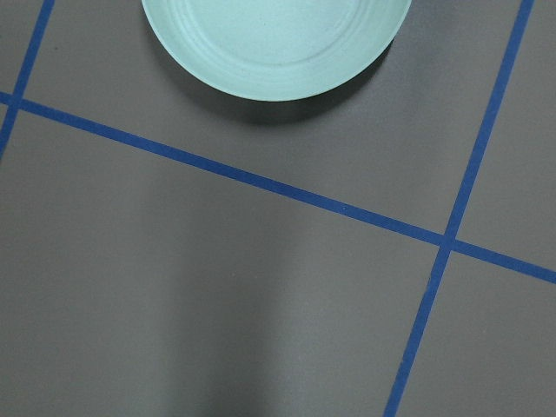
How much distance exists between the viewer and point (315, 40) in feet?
1.136

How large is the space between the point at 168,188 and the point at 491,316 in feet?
1.002

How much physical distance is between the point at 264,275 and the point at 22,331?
0.228 meters

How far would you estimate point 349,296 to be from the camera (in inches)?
13.89

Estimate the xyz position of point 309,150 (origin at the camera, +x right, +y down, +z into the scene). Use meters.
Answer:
(0.028, -0.050, 0.353)

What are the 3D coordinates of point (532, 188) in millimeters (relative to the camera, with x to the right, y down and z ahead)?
(220, -16, 346)

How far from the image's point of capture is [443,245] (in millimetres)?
349

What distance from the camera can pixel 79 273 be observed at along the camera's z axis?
14.24 inches

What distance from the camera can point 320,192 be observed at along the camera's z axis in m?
0.353

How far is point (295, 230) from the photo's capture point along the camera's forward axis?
35.4 centimetres

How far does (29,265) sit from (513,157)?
441 mm

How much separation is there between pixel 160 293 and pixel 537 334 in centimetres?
33.2

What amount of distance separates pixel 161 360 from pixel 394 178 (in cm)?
26.4

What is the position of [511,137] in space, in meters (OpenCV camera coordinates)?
(0.202, -0.060, 0.346)

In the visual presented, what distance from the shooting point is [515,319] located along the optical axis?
34.7cm

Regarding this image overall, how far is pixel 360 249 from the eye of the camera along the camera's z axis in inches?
13.86

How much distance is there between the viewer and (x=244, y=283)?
356 mm

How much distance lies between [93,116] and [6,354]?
0.758 ft
